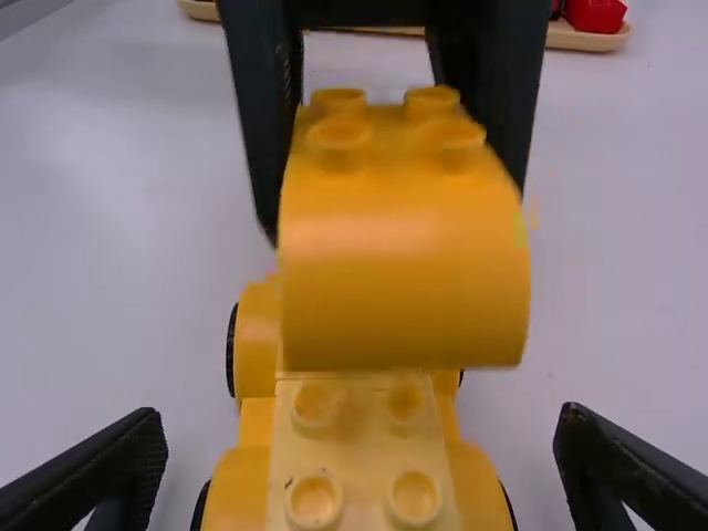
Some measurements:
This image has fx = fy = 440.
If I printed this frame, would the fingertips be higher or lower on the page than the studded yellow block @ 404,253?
Lower
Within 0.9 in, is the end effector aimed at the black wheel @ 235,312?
No
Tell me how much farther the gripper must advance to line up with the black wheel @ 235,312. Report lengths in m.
0.026 m
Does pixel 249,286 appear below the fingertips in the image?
No
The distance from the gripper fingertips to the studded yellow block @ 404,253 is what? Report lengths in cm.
5.6 cm
